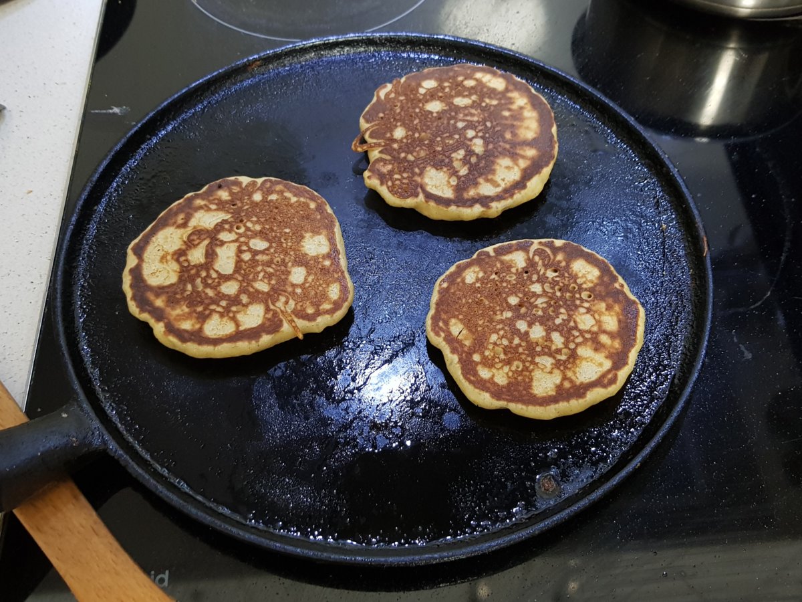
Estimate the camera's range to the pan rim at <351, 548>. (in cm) approximately 40.3 cm
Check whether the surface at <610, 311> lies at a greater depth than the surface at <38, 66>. no
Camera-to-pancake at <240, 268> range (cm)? approximately 45.8 cm
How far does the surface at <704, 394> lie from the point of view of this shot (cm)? approximately 44.7 cm
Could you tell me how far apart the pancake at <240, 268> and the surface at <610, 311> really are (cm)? approximately 17.2 cm
